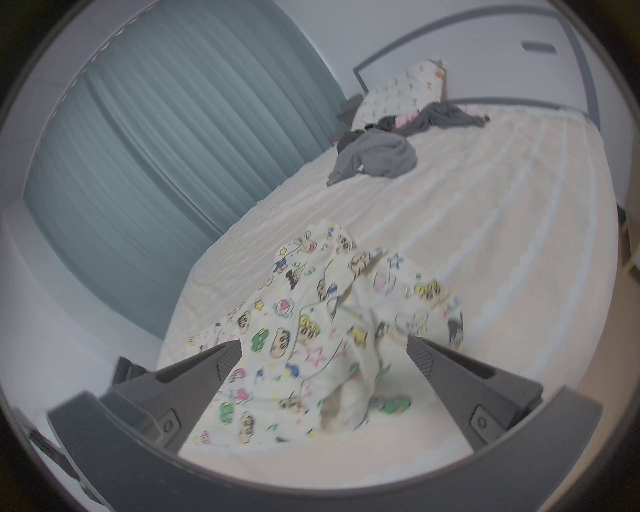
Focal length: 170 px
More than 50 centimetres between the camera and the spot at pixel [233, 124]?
Yep
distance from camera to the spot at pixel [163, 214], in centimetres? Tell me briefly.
The distance from the camera to the spot at pixel [163, 214] is 114.3 centimetres.
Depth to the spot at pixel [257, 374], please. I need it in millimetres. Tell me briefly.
The spot at pixel [257, 374] appears at a camera distance of 237 millimetres.
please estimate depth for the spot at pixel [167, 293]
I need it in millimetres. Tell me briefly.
From the lens, the spot at pixel [167, 293] is about 1443 millimetres away.
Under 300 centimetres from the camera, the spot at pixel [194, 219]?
Yep
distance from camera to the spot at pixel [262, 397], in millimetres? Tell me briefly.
The camera sees the spot at pixel [262, 397] at a depth of 201 millimetres.
